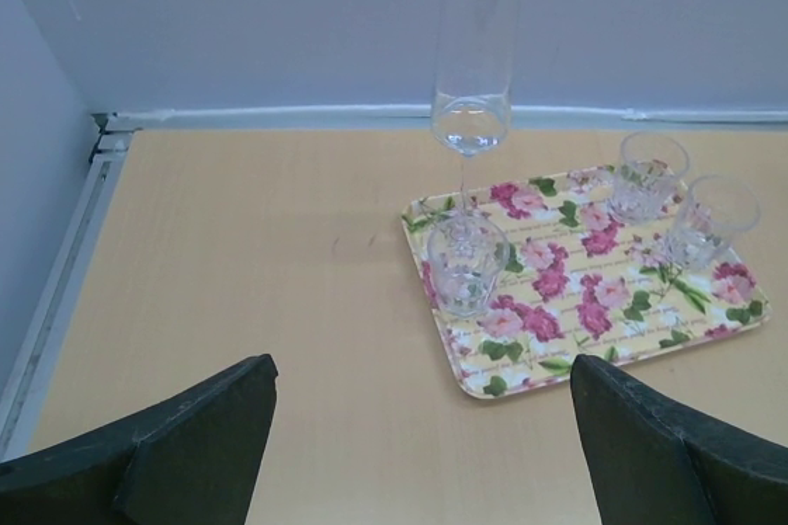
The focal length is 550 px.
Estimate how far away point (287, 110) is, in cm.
62.1
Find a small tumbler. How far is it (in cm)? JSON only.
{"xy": [719, 209], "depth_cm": 54.4}
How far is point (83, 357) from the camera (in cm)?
43.7
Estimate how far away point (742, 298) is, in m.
0.506
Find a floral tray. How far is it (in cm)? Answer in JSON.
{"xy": [589, 284], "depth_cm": 50.0}
